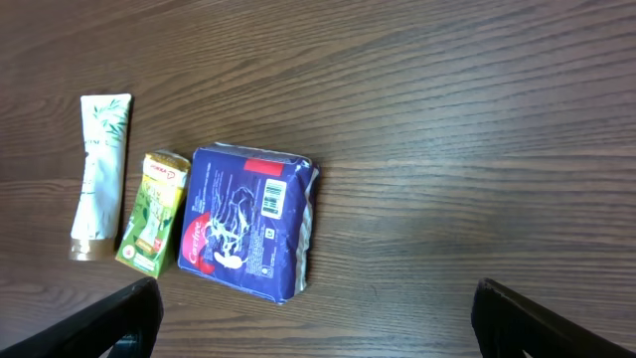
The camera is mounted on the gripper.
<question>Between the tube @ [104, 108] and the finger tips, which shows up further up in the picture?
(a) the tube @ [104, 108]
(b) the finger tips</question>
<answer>(a)</answer>
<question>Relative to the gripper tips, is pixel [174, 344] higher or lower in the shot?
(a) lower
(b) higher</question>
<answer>(a)</answer>
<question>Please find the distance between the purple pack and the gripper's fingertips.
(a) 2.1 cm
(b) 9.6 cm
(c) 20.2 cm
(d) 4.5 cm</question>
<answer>(c)</answer>
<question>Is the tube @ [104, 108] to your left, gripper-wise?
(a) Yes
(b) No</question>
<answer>(a)</answer>
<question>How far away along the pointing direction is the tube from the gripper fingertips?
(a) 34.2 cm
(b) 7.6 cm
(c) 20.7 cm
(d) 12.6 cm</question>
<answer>(a)</answer>
